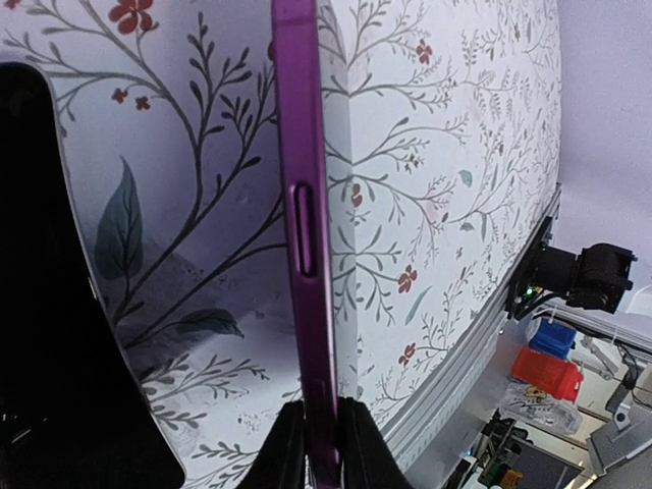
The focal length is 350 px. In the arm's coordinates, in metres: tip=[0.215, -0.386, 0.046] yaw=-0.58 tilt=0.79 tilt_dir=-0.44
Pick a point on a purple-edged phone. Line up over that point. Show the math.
Purple-edged phone: at (292, 15)
Spot straight below the gripper: (244, 353)
Offset right in the picture ≈ -0.010 m (measured parallel to the ground, though from here the point appears right of the landing spot)
Offset up in the picture ≈ 0.100 m
Picture right, in the arm's axes = (cos(yaw), sin(yaw)) = (cos(-0.58), sin(-0.58)) = (0.836, -0.548)
Picture up, in the arm's axes = (-sin(yaw), cos(yaw)) = (0.548, 0.836)
Move = offset right × picture right + offset up × picture up = -0.010 × (0.836, -0.548) + 0.100 × (0.548, 0.836) = (0.046, 0.089) m
Goal = tip + move = (0.215, -0.386) + (0.046, 0.089) = (0.261, -0.297) m
Length of the move = √(0.046² + 0.089²) = 0.100 m
Already lined up (within 0.02 m)? 0.100 ≥ 0.02, so no
